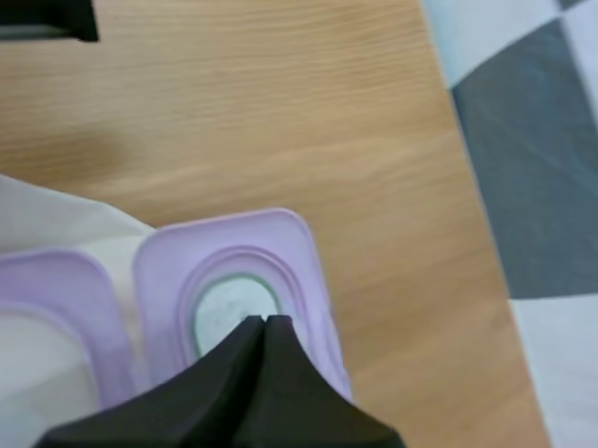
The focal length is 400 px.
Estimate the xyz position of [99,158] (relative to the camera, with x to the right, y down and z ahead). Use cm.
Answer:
(-9.3, -3.1, 18.8)

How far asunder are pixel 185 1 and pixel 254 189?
0.11m

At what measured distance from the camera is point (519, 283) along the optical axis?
0.26m

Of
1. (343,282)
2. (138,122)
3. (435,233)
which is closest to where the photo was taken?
(138,122)

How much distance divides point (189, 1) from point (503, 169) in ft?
0.70

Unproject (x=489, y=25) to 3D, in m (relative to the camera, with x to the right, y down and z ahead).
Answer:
(0.118, -0.123, 0.240)

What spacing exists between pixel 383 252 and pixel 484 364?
101 millimetres

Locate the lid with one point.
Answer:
[302, 264]

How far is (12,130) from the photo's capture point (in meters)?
0.18

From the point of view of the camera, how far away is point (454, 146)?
0.876 ft

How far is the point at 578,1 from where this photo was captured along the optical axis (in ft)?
0.65

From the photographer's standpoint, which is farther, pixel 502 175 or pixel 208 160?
pixel 502 175

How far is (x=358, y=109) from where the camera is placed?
0.801 feet

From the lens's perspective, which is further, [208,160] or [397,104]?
[397,104]

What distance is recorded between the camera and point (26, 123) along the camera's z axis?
0.18 metres

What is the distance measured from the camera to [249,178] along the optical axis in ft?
0.70

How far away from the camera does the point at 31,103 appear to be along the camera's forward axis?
0.18m

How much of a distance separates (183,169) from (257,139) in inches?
1.70
